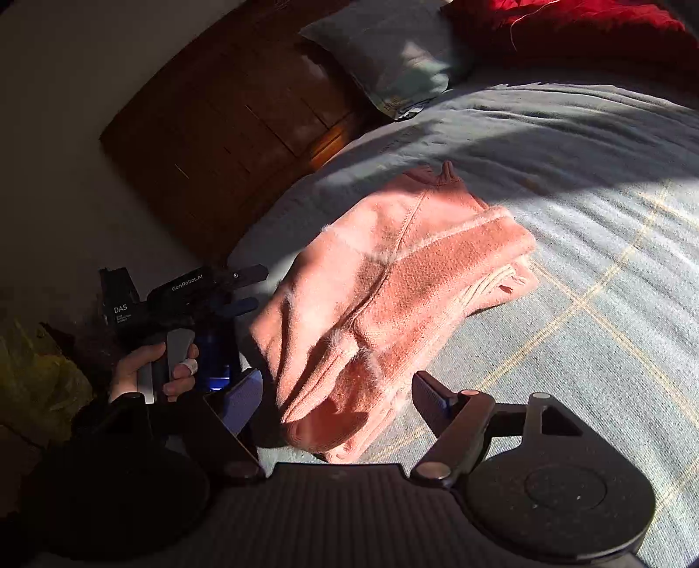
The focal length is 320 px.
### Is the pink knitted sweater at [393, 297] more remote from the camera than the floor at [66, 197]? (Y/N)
N

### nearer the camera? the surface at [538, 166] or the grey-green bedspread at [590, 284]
grey-green bedspread at [590, 284]

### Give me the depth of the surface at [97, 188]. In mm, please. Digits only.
772

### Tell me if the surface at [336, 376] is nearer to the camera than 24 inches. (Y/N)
Y

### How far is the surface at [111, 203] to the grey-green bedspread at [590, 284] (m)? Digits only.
1.136

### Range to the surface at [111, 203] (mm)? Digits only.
813

